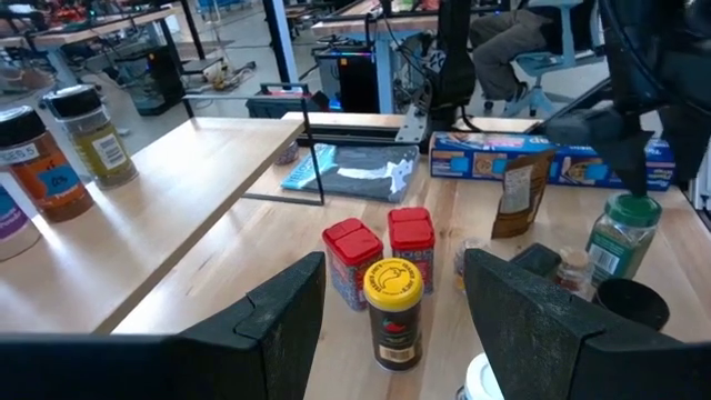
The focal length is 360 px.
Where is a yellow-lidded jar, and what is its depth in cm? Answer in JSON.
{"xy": [393, 313], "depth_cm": 29.2}
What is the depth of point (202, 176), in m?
0.402
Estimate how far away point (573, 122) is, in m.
0.306
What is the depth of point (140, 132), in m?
3.165
